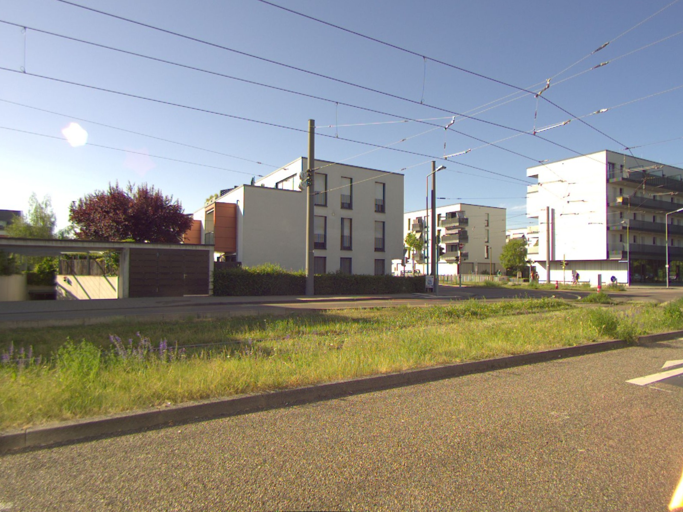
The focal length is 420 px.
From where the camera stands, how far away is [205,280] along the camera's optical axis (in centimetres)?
2157

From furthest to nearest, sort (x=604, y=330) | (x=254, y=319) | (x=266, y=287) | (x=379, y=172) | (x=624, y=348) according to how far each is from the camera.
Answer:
(x=379, y=172)
(x=266, y=287)
(x=254, y=319)
(x=604, y=330)
(x=624, y=348)

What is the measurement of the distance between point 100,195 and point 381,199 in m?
20.2

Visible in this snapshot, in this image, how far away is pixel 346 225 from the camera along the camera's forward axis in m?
31.5

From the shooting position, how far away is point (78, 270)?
26869mm

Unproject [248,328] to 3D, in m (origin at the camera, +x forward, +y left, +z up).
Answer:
(9.85, 2.22, -1.65)

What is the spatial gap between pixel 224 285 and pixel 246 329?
12.9 m

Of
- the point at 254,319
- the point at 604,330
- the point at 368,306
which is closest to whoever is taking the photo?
the point at 604,330

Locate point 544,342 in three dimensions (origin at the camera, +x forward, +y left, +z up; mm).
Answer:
(7557, -3541, -1458)

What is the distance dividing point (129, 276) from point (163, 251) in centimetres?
195

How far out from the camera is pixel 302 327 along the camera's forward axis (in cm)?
1004

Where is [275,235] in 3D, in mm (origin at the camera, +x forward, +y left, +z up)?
(27840, 4460, 1338)

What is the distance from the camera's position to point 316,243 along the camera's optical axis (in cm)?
2986

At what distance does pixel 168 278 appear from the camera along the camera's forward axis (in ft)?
67.6

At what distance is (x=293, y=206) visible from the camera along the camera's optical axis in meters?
28.7

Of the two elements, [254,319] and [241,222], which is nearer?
[254,319]

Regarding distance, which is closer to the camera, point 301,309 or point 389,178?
point 301,309

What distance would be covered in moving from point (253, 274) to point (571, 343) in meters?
17.6

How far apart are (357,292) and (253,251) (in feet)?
23.8

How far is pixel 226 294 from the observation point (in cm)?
2083

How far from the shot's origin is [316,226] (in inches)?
1180

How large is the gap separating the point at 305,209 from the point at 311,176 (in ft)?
6.22

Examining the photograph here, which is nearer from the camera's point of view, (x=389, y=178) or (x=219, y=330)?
(x=219, y=330)
